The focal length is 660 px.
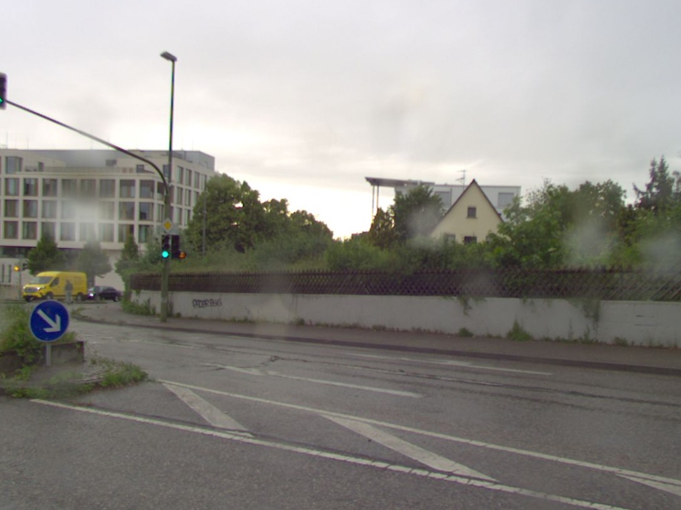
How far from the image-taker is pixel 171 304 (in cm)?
2611

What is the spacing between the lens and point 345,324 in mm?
19308

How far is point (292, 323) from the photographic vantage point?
20882mm

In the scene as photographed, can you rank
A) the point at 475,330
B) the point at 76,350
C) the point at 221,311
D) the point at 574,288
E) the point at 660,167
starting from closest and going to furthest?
the point at 76,350 < the point at 574,288 < the point at 475,330 < the point at 221,311 < the point at 660,167

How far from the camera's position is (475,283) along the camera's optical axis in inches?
652

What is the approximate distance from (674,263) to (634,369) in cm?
447

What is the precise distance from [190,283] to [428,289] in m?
11.5

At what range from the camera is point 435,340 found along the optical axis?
16.6 m

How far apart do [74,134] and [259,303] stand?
780 centimetres

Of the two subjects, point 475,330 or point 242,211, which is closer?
point 475,330

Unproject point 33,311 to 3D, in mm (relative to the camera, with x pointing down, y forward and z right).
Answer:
(781, 9247, -4314)

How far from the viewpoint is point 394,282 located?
59.5ft

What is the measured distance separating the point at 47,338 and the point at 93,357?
0.80 meters

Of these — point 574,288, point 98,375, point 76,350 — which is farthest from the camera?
point 574,288

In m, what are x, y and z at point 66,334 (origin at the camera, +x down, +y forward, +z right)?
(1.13, 9.65, -4.02)

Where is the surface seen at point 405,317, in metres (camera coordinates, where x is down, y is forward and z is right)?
(1.65, 17.72, 1.77)

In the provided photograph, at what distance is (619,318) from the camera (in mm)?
13867

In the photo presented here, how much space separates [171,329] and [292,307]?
4224 millimetres

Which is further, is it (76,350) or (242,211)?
(242,211)

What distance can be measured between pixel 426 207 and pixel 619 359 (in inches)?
2562

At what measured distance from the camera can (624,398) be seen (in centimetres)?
1361

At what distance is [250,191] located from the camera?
59876 millimetres

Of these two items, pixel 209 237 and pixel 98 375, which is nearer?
pixel 98 375
